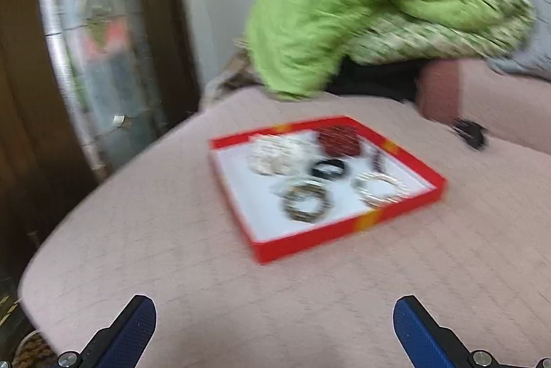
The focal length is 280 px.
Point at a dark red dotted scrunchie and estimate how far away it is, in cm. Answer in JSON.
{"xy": [340, 142], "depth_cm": 40.7}
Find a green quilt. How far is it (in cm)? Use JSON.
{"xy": [375, 5], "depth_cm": 56.3}
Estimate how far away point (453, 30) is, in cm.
47.4
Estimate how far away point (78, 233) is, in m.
0.350
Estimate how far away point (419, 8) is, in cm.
49.5
